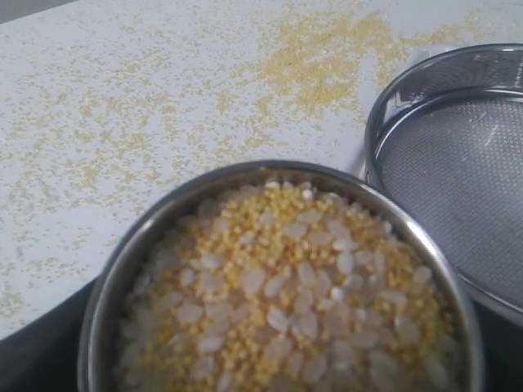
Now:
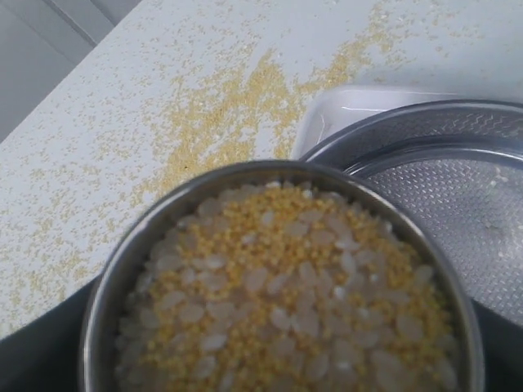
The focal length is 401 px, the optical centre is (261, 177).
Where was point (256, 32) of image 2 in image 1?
out of view
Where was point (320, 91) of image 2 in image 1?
[421, 46]
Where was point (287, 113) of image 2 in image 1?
[390, 52]
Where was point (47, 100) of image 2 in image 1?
out of view
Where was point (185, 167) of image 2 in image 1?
[290, 64]
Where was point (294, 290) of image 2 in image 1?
moved
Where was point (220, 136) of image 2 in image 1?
[326, 52]
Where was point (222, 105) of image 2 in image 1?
[331, 33]
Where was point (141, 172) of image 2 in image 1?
[244, 57]
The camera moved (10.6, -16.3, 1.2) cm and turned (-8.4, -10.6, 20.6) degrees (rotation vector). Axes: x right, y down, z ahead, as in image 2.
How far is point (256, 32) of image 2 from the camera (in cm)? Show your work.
Same point in image 1: out of view, so can't triangulate
Estimated depth ≈ 36.9 cm
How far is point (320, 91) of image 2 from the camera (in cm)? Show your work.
Same point in image 1: (421, 46)
Lens distortion: small
Corrected for the turn = (421, 46) rotated by (8.4, 10.6, -20.6) degrees = (450, -110)
Disparity in y = -110 - 91 = -201 px
Pixels from centre = -110 - 177 = -287 px
Depth = (focal length · move down - pixels from centre · move ahead) / disparity = (401 · (-16.3) - (-287) · 1.2) / (-201) = (-6536.3 - (-344.4)) / (-201) = -6191.9 / (-201) = 30.8 cm
